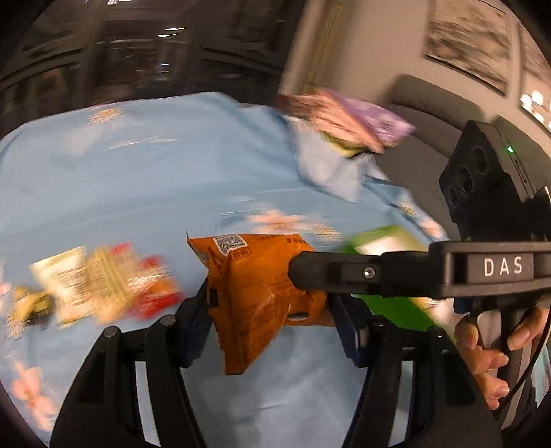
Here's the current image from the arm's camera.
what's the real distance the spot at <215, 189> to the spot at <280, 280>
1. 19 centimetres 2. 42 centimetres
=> 2
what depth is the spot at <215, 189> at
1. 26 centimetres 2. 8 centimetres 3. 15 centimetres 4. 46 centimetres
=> 4
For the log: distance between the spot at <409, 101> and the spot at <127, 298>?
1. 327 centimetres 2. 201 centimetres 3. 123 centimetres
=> 3
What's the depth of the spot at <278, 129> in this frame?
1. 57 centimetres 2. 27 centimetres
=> 1
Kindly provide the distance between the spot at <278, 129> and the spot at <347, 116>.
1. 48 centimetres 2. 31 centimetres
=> 2
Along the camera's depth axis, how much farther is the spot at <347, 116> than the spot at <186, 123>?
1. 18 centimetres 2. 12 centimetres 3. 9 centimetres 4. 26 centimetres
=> 4
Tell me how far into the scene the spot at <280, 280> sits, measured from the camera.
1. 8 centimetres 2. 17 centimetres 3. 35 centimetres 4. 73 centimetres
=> 1
